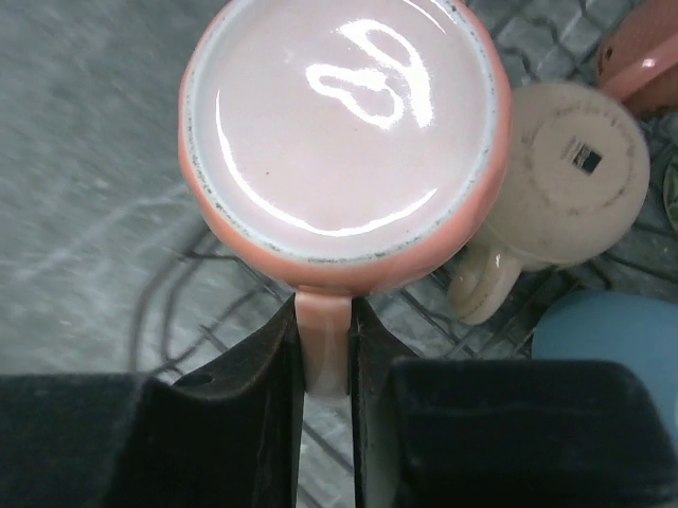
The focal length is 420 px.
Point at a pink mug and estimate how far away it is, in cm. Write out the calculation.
Location: (344, 126)
Opposite edges: (196, 199), (494, 199)
Size in pixels = 494 - 196 = 298 px
Real size ~ 7.0 cm
Distance from the camera = focal length * real size / size in pixels = 420 * 7.0 / 298 = 9.9 cm
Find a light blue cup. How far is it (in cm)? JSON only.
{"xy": [629, 330], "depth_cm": 20.2}
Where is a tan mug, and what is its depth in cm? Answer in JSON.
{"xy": [573, 193], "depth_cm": 18.7}
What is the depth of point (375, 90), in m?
0.10
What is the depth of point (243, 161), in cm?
9.7
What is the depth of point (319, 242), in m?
0.09
